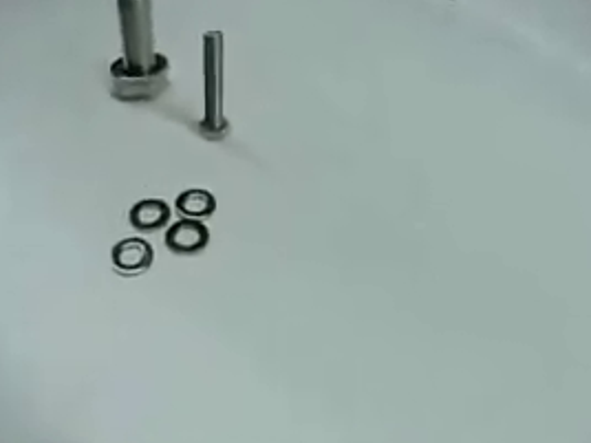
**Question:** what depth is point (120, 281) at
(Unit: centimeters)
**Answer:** around 18.4 centimeters

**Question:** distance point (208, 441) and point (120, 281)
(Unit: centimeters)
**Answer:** around 7.8 centimeters

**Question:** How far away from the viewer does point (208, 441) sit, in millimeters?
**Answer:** around 145 millimeters

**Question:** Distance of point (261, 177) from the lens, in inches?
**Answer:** around 9.2 inches

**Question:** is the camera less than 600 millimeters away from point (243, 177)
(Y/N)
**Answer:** Y

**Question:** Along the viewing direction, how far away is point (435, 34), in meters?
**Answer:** around 0.396 meters

